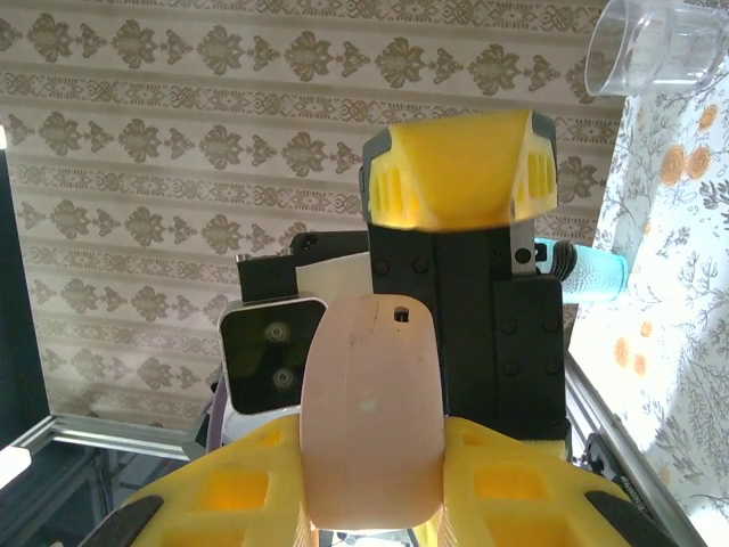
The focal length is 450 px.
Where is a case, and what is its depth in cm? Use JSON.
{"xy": [370, 433], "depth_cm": 7.8}
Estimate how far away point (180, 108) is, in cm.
69.6
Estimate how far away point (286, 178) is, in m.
0.709
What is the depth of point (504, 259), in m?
0.156
